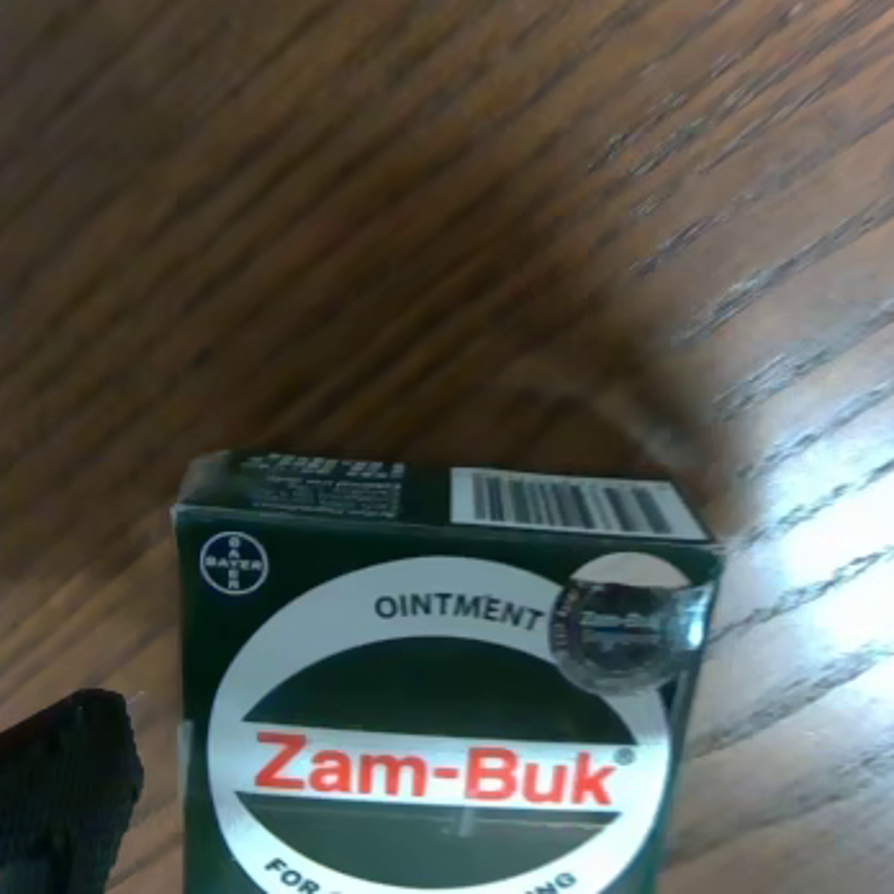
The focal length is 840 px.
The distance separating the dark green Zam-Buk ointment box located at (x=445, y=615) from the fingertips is 1.5 cm.
